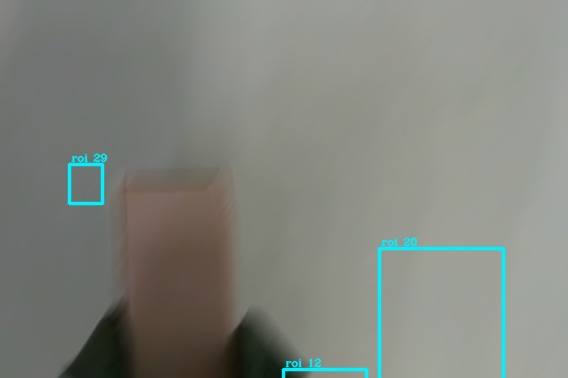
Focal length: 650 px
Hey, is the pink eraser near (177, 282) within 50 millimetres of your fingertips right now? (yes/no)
Yes
